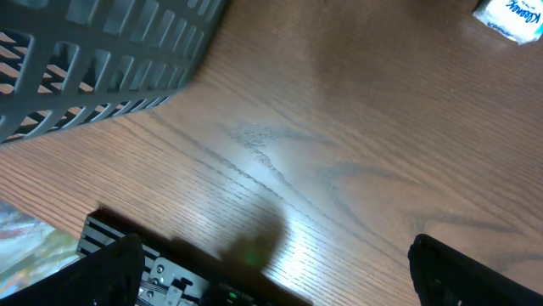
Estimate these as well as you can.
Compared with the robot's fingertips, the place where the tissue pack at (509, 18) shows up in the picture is higher.
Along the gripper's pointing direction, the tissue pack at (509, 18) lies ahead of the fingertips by 19 centimeters.
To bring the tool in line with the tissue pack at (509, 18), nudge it right.
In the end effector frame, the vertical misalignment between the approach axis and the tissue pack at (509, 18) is 7 centimeters up.
